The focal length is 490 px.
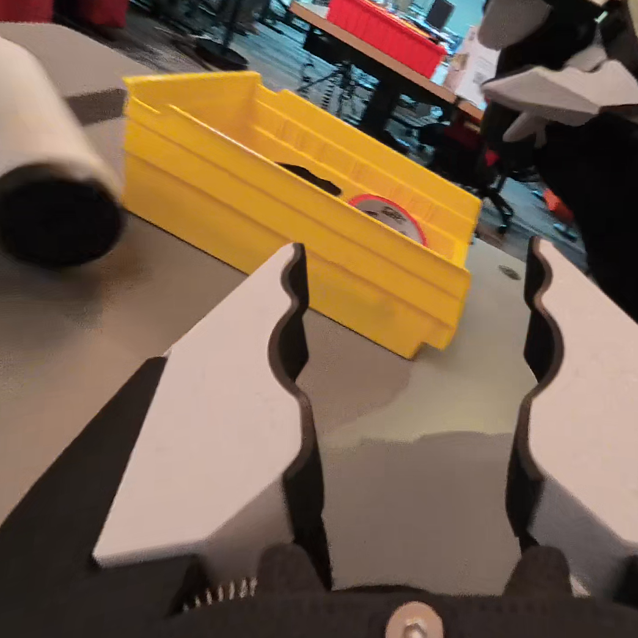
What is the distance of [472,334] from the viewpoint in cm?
48.8

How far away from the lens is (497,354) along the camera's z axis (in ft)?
1.566

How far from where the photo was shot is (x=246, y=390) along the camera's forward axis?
8.8 cm

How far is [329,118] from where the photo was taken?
52.6 centimetres

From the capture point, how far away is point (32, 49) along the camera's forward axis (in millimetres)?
611

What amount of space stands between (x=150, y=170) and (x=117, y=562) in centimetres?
37.3

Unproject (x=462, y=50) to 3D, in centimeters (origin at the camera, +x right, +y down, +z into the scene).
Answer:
(53.4, -98.6, 167.1)

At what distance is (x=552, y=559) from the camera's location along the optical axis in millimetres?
56

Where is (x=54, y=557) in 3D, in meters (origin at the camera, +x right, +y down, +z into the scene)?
(-0.030, 0.028, 0.069)

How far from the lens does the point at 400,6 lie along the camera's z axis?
3207 millimetres

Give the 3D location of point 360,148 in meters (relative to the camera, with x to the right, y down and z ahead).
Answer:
(0.052, -0.190, 0.531)

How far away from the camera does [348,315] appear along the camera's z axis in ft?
1.340

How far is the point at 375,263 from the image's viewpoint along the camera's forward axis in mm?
369
